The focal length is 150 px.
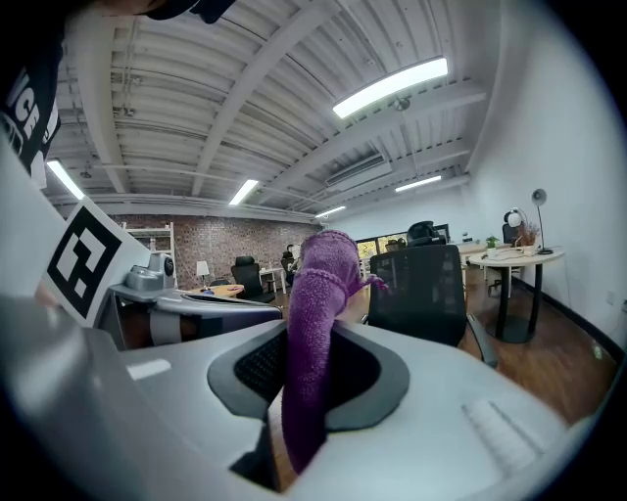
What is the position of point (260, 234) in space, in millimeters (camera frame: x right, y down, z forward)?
(-1530, -386, 4432)

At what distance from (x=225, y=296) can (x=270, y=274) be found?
10.709 ft

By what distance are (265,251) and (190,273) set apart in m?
2.207

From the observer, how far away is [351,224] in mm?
5501

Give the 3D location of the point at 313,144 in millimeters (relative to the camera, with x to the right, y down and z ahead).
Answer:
(81, -1873, 2382)

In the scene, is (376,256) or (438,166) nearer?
(376,256)

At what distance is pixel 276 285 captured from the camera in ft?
15.157

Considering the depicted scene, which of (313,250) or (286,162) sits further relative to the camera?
(286,162)

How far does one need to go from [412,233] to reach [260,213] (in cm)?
420.7

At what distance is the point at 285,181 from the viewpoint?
3.097 m

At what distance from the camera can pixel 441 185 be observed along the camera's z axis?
3.180 meters

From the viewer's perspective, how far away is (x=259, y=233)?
4.423m

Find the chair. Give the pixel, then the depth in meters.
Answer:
(423, 278), 0.625 meters

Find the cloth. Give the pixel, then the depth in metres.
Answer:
[316, 314], 0.080 metres

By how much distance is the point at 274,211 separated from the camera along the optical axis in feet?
14.722

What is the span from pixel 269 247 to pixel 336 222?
2636mm

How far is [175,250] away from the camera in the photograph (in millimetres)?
2695

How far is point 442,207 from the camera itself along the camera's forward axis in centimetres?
348.7

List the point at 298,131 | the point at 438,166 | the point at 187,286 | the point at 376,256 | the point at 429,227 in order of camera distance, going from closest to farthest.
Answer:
the point at 376,256 < the point at 429,227 < the point at 298,131 < the point at 187,286 < the point at 438,166
